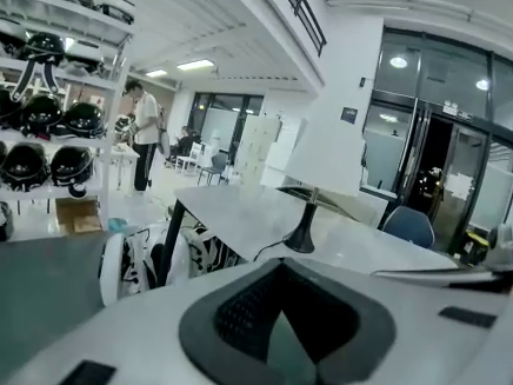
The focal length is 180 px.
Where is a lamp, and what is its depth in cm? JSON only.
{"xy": [326, 153], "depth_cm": 40.0}
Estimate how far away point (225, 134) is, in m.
4.84
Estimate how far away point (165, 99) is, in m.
4.87
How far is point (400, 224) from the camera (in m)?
1.27
